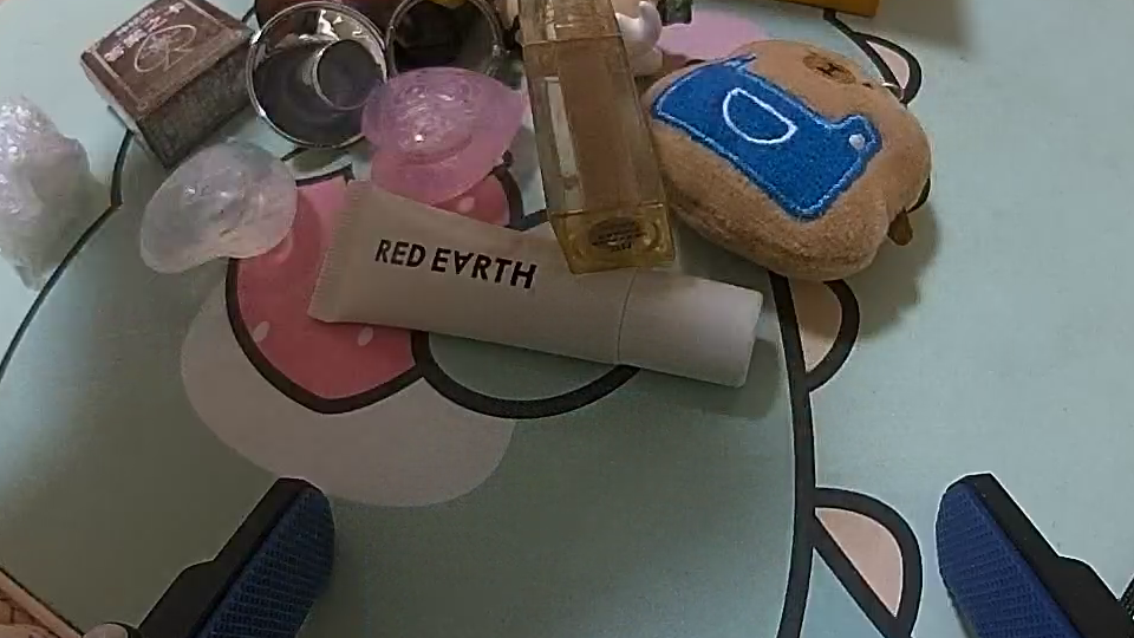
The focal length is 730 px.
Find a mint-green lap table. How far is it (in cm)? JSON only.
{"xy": [1049, 182], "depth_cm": 15.5}
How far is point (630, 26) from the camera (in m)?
0.15
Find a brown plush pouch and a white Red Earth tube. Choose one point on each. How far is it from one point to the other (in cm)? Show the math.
Brown plush pouch: pixel (783, 158), depth ≈ 11.9 cm
White Red Earth tube: pixel (541, 300), depth ≈ 12.0 cm
Difference across the image ≈ 4.7 cm
Depth difference = 12.0 − 11.9 = 0.1 cm
Total distance = √(difference across the image² + depth difference²) = √(4.7² + 0.1²) = 4.7 cm
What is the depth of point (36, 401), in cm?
12.3
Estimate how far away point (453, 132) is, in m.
0.14
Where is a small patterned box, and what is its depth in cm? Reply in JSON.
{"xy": [169, 70], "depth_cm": 15.6}
